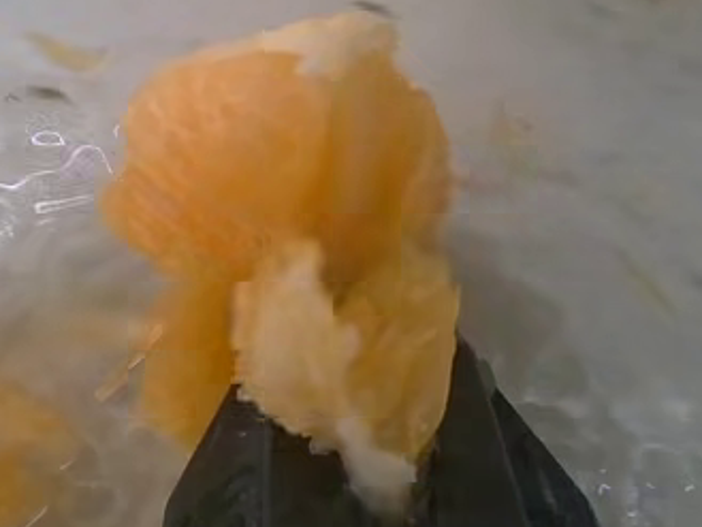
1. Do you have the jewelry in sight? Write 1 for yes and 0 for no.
0
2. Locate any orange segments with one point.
<284, 197>
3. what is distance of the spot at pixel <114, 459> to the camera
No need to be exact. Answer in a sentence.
I'd say 0.10 metres.
